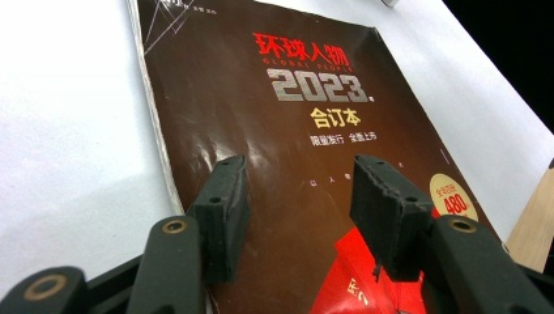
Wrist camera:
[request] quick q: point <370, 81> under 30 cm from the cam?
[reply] yes
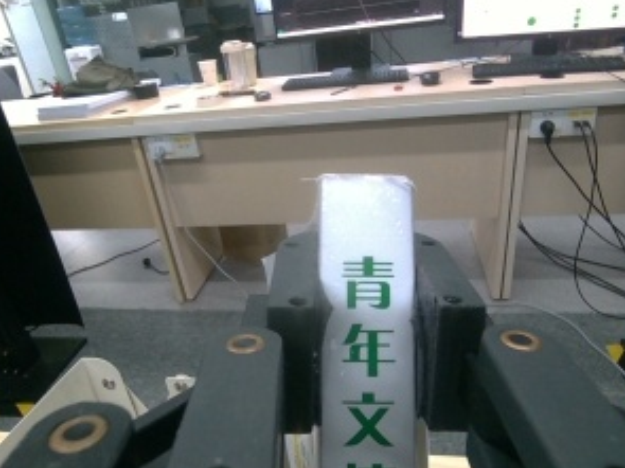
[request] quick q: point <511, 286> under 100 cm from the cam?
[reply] no
